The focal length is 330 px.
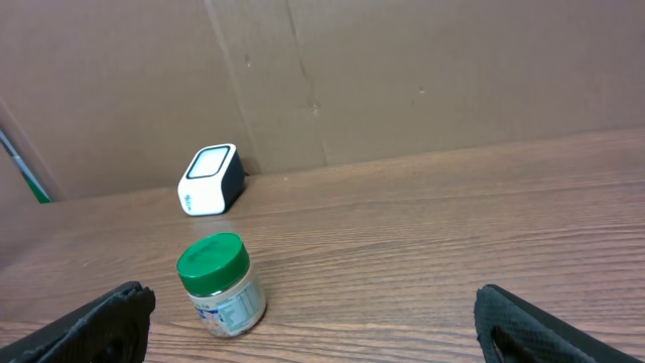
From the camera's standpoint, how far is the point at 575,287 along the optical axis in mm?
284

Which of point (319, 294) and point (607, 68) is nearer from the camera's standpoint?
point (319, 294)

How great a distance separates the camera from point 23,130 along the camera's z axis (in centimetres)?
81.0

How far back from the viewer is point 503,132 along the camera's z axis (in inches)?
22.19

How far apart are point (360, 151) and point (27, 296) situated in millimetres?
582

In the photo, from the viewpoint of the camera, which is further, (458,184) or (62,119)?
(62,119)

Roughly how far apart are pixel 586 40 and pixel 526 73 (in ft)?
0.272

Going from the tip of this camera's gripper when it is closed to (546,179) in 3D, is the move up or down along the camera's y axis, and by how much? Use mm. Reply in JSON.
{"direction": "up", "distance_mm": 35}

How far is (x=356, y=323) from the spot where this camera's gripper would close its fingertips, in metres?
0.237

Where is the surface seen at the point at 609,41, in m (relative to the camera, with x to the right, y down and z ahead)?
(0.424, -0.202, 0.475)

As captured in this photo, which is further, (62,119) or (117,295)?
(62,119)

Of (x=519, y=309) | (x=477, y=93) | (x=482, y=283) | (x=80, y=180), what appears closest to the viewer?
(x=519, y=309)

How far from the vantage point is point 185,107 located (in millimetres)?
672

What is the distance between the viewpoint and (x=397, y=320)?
0.980ft

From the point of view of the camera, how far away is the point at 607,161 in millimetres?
444

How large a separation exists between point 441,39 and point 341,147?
0.829 ft

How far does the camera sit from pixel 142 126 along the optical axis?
0.720 metres

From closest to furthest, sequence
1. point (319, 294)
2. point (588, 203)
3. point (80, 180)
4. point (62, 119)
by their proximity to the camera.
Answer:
point (319, 294) < point (588, 203) < point (62, 119) < point (80, 180)

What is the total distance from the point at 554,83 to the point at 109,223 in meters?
0.847

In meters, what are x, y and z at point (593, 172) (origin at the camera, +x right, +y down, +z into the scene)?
(0.364, -0.010, 0.430)

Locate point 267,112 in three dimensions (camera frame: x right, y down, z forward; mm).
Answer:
(-101, -132, 638)

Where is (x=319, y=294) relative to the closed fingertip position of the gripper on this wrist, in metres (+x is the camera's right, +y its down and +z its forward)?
(0.001, 0.088, 0.254)

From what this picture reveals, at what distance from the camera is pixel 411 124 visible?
59.0 centimetres

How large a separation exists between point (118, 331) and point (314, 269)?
1.059 feet

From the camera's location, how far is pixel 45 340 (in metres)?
0.062

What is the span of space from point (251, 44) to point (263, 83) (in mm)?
69

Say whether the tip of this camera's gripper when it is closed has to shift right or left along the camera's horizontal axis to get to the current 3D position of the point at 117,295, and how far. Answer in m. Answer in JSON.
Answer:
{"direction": "left", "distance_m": 0.049}
